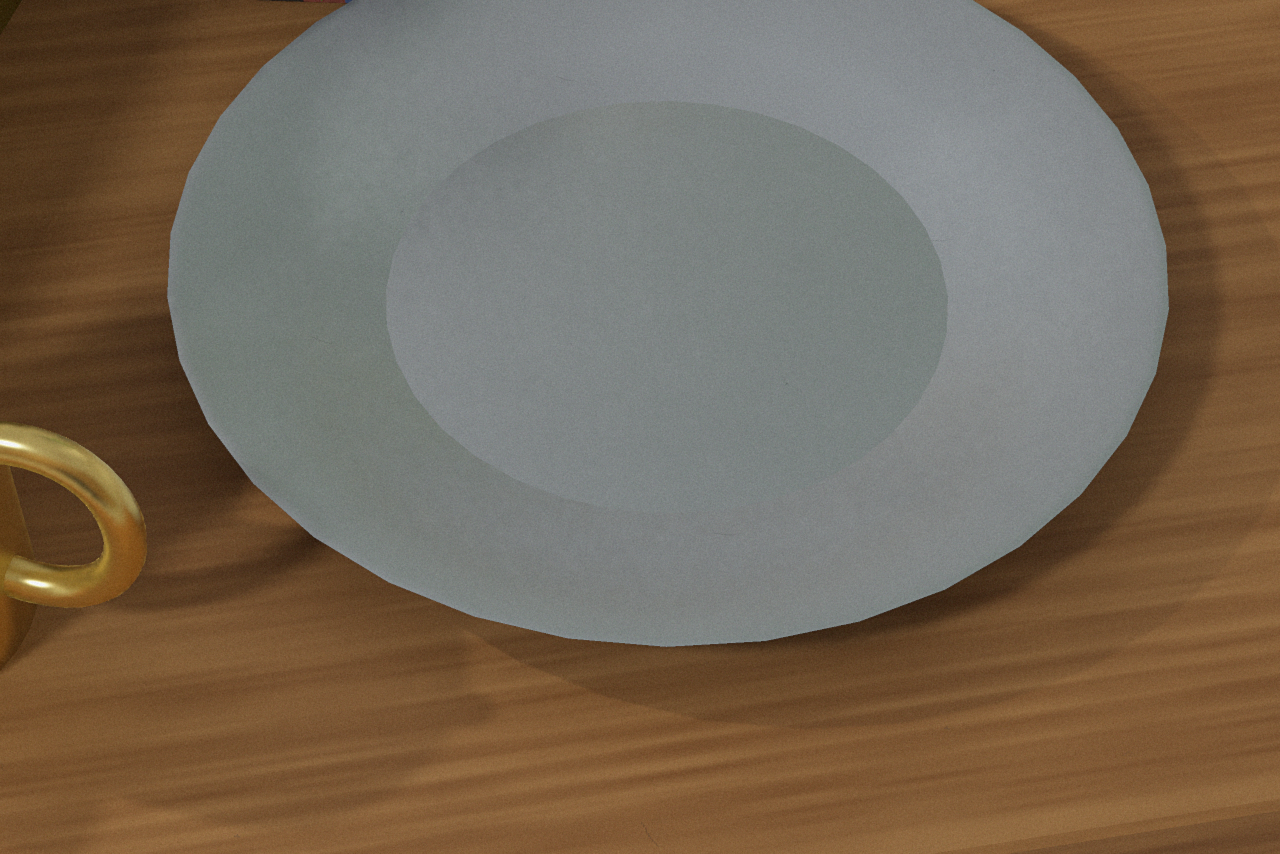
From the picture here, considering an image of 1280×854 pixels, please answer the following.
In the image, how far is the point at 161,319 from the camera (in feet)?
2.319

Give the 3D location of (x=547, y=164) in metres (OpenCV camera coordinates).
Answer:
(-0.026, -0.074, 0.741)

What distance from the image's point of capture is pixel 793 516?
65.6 centimetres

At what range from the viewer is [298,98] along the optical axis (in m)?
0.734

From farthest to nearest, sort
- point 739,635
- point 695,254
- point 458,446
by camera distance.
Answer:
point 695,254
point 458,446
point 739,635

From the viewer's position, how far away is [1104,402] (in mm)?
662

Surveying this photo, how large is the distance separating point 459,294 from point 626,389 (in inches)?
2.22

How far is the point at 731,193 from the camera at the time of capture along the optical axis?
734 mm

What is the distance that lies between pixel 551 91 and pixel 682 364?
0.110 meters

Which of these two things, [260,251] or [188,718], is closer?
[188,718]

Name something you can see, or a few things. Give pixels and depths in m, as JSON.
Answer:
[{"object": "plate", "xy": [668, 303], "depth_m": 0.707}]

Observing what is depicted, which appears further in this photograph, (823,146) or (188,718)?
(823,146)

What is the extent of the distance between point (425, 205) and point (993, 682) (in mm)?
214

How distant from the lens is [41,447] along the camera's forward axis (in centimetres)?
57.8

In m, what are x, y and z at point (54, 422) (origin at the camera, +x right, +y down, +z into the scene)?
(-0.153, -0.001, 0.683)

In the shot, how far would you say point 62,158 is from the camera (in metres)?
0.747

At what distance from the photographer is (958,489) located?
65.3 centimetres

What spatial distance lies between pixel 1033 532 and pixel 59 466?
23.0cm
